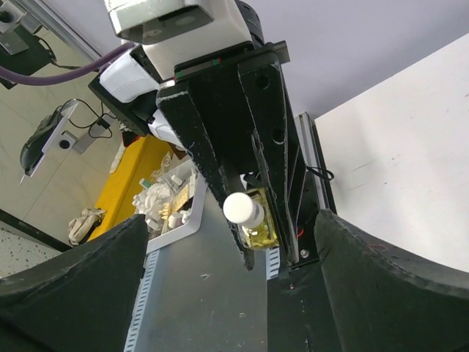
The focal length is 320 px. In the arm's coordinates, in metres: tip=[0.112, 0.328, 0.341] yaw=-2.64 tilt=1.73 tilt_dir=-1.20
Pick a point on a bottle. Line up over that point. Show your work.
Bottle: at (245, 208)
Going straight down, the gripper lands at: (244, 226)
Offset right in the image ≈ 0.003 m
Offset up in the image ≈ 0.008 m
Image right, in the arm's axes = (cos(yaw), sin(yaw)) = (cos(-2.64), sin(-2.64)) = (-0.877, -0.481)
Image up, in the arm's axes = (-sin(yaw), cos(yaw)) = (0.481, -0.877)
Move = offset right × image right + offset up × image up = 0.003 × (-0.877, -0.481) + 0.008 × (0.481, -0.877) = (0.001, -0.008) m
Target = tip + move = (0.112, 0.328) + (0.001, -0.008) = (0.113, 0.320) m
Distance to move = √(0.001² + (-0.008)²) = 0.008 m
Lined up before the move (within 0.02 m)? 0.008 < 0.02, so yes
